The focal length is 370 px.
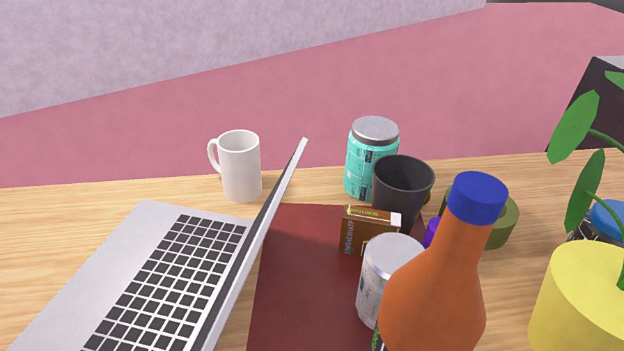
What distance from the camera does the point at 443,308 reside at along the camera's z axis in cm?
24.7

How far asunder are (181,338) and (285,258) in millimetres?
175

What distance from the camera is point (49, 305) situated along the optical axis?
18.21 inches

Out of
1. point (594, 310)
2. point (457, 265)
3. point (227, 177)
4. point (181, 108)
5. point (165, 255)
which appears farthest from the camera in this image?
point (181, 108)

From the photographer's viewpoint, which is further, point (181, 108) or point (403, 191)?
point (181, 108)

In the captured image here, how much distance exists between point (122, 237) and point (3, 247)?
0.17 meters

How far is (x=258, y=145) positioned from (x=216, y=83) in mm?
2140

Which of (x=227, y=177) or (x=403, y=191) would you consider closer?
(x=403, y=191)

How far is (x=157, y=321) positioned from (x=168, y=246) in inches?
4.77

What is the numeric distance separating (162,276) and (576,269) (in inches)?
19.61

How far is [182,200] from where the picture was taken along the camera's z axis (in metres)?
0.64

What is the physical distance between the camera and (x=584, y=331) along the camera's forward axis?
363mm

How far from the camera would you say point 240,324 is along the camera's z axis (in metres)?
0.46

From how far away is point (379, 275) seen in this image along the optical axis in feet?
1.31

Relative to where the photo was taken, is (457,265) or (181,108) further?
(181,108)

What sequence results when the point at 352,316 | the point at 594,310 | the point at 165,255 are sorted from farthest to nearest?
the point at 165,255 → the point at 352,316 → the point at 594,310

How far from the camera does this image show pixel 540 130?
2216 millimetres

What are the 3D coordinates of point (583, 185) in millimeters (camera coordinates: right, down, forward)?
(278, 10, 381)

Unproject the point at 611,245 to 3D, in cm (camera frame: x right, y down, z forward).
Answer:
(34.6, 8.1, 42.8)

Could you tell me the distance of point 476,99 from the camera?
2.52m

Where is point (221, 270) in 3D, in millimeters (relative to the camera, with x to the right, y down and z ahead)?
(-125, 131, 512)

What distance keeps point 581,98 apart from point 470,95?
2439mm

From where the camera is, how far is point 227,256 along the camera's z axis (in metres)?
0.53
